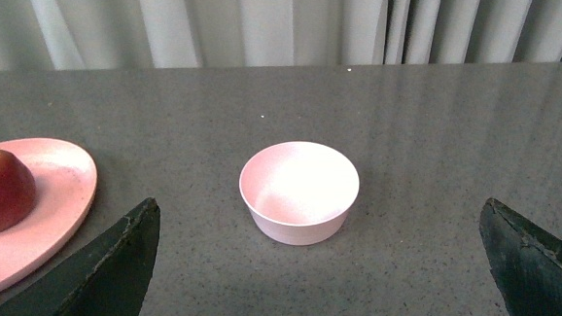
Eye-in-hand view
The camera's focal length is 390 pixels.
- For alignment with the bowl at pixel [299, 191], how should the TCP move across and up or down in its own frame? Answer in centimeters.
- right 0.5 cm; down 22.0 cm
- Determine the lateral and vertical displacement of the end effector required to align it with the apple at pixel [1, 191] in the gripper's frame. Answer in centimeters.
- left 29.0 cm; down 17.7 cm
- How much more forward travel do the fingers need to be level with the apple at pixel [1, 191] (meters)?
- 0.215 m
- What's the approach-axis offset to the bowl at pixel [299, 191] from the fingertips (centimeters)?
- 26.9 cm
